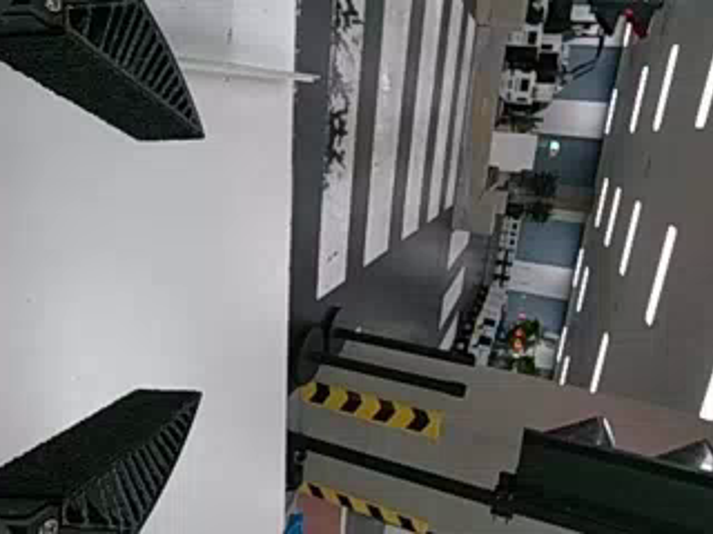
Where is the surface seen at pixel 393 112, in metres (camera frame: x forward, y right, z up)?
(3.416, 0.264, 1.101)

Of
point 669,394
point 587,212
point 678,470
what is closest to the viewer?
point 678,470

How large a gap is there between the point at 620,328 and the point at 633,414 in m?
5.22

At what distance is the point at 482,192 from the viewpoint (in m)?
7.47

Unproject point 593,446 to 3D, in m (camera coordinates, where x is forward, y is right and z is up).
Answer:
(1.607, 0.808, -0.611)

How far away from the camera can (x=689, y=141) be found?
5556 millimetres

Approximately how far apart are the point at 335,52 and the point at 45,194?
229.3cm

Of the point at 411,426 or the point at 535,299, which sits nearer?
the point at 411,426

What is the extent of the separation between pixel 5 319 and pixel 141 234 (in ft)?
0.42

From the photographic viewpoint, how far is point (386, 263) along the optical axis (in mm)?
3943

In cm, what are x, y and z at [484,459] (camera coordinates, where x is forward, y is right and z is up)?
(245.6, 66.0, -99.2)

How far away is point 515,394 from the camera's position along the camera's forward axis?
2.85 metres

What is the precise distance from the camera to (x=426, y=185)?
475.2 cm

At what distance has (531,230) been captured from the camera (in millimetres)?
14419

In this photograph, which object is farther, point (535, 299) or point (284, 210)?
point (535, 299)

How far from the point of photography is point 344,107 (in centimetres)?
262.7

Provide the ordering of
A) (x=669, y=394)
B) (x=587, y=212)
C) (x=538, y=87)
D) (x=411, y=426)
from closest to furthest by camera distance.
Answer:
1. (x=411, y=426)
2. (x=669, y=394)
3. (x=538, y=87)
4. (x=587, y=212)

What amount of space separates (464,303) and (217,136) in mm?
9510

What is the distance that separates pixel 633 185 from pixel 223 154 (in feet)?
30.60

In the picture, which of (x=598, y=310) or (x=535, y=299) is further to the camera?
(x=535, y=299)

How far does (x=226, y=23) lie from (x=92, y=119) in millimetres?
190

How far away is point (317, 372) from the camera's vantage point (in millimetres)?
2838

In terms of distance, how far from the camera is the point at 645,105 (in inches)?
334.72
